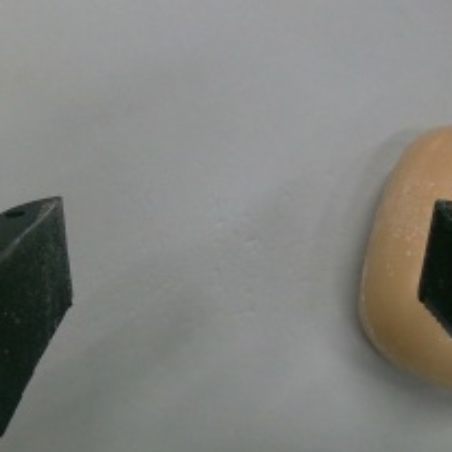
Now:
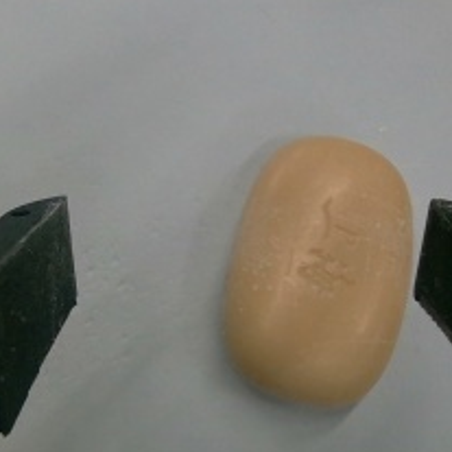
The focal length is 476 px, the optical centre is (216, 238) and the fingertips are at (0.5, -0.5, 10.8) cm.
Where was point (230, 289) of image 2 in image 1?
[373, 256]
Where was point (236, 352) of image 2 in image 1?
[380, 319]
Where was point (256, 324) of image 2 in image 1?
[407, 289]
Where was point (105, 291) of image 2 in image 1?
[233, 244]
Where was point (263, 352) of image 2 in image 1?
[411, 321]
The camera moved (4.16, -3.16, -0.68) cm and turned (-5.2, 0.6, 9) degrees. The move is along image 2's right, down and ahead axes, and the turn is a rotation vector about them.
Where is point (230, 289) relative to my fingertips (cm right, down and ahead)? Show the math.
Match in image 1: (373, 256)
Lens distortion: small
Corrected for the turn = (373, 256) rotated by (5.2, -0.6, -9) degrees = (365, 189)
Disparity in x = 365 - 230 = 135 px
Pixels from centre = 365 - 216 = 149 px
Depth = (focal length * move right - pixels from centre * move ahead) / disparity = (476 * 4.16 - 149 * (-0.68)) / 135 = (1980.16 - (-101.32)) / 135 = 2081.48 / 135 = 15.4 cm
Right of the camera = (x - centre x) * depth / focal length = (230 - 216) * 15.4 / 476 = 0.5 cm
Down from the camera = (y - centre y) * depth / focal length = (289 - 238) * 15.4 / 476 = 1.6 cm
From the fingertips = (right, down, depth) - fingertips = (0.5, 1.6, 15.4) - (0.5, -0.5, 10.8) = (0.0, 2.1, 4.6) cm
Between the fingers? no
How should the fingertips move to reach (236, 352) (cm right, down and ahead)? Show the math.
Match in image 1: (380, 319)
Lens distortion: small
Corrected for the turn = (380, 319) rotated by (5.2, -0.6, -9) degrees = (380, 249)
Disparity in x = 380 - 236 = 144 px
Pixels from centre = 380 - 216 = 164 px
Depth = (focal length * move right - pixels from centre * move ahead) / disparity = (476 * 4.16 - 164 * (-0.68)) / 144 = (1980.16 - (-111.52)) / 144 = 2091.68 / 144 = 14.5 cm
Right of the camera = (x - centre x) * depth / focal length = (236 - 216) * 14.5 / 476 = 0.6 cm
Down from the camera = (y - centre y) * depth / focal length = (352 - 238) * 14.5 / 476 = 3.5 cm
From the fingertips = (right, down, depth) - fingertips = (0.6, 3.5, 14.5) - (0.5, -0.5, 10.8) = (0.1, 4.0, 3.7) cm
Between the fingers? no
